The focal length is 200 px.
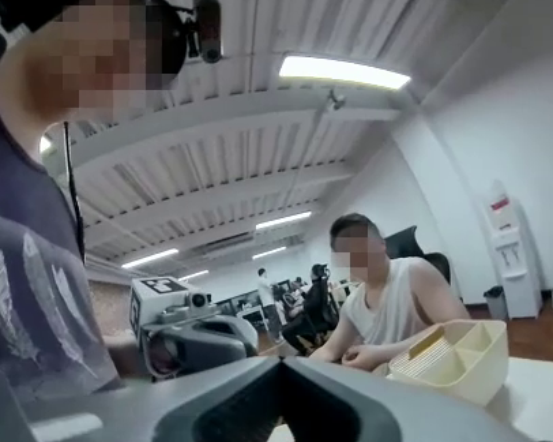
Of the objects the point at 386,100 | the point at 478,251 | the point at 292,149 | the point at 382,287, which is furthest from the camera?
the point at 292,149

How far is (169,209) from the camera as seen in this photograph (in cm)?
300.0

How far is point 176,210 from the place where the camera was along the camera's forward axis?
118.22 inches

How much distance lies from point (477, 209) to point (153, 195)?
157.55 inches

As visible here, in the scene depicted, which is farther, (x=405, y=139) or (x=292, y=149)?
(x=292, y=149)

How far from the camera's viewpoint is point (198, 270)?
4.162 metres

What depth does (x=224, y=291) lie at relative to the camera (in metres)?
3.994

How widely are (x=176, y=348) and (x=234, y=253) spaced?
13.789 feet

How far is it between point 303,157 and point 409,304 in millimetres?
2899

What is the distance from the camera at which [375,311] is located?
25.02 inches

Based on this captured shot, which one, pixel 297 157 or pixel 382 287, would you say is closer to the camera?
pixel 382 287

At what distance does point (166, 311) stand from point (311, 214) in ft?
13.991

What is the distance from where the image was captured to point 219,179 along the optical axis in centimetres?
308.0

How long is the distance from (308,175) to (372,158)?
1.042m

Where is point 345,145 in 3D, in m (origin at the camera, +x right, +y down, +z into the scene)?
(1.063, -1.219, 3.144)

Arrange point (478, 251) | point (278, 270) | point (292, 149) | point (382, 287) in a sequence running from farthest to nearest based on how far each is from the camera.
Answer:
point (278, 270)
point (292, 149)
point (478, 251)
point (382, 287)

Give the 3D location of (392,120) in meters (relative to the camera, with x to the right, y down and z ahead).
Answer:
(1.446, -1.329, 2.351)

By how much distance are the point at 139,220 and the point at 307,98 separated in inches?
110.78

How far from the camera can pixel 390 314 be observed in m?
0.571

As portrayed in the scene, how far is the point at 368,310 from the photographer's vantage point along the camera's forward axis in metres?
0.666

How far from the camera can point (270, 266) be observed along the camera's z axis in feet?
13.696

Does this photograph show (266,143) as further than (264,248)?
No

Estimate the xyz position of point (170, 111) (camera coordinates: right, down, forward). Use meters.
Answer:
(-0.951, -1.019, 1.727)
